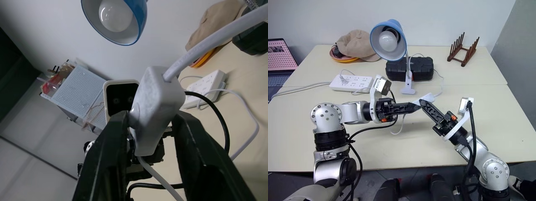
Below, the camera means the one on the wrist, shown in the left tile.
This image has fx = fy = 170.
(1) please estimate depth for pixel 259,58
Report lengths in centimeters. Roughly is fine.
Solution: It's roughly 37 centimeters from the lens.
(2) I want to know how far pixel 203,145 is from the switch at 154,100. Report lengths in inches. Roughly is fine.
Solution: Estimated: 1 inch.
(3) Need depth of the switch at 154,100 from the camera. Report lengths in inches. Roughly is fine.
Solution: It's 3 inches away.
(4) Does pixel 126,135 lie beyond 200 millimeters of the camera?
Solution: no
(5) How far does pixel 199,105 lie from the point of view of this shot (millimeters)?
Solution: 480 millimeters, roughly.
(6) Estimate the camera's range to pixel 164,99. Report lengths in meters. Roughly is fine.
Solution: Roughly 0.08 meters from the viewpoint.
